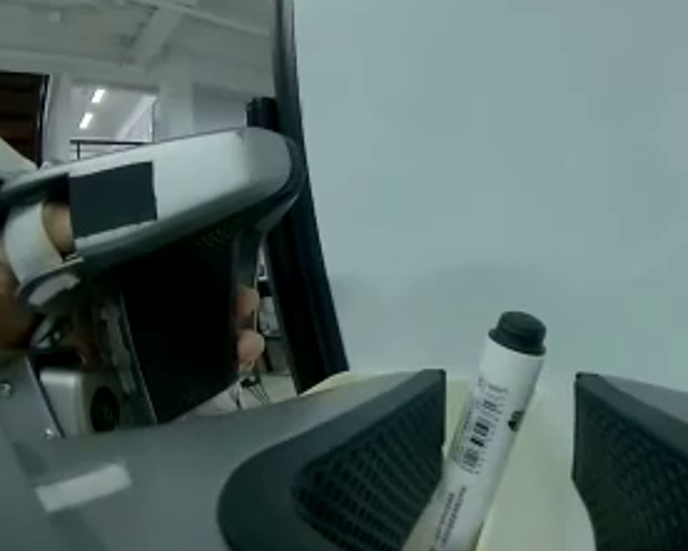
Q: how far is the white marker located at x=472, y=459 from the spot at x=387, y=133 in real life
A: 5.5in.
Q: Please report the distance between the lens and the white marker located at x=472, y=459.
A: 3.8in.
Q: In the actual world, the spot at x=367, y=310 is how far from the spot at x=337, y=265?
A: 1.1in.
Q: Between the spot at x=337, y=265 and the spot at x=223, y=105, which is nearer the lens?
A: The spot at x=337, y=265.
Q: Distance of the spot at x=387, y=133 from camera < 10in? Return a boolean.
A: True
